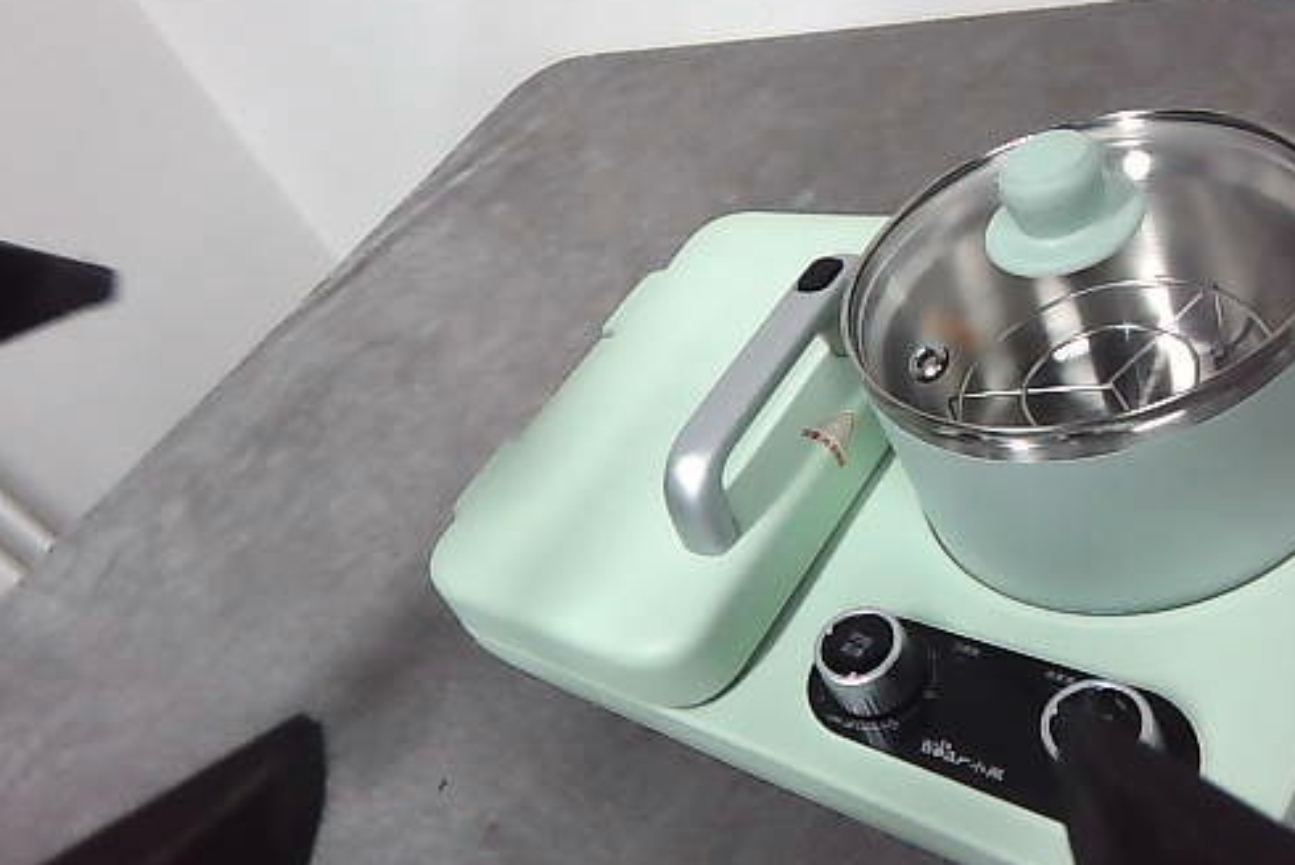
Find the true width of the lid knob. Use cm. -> 4.2
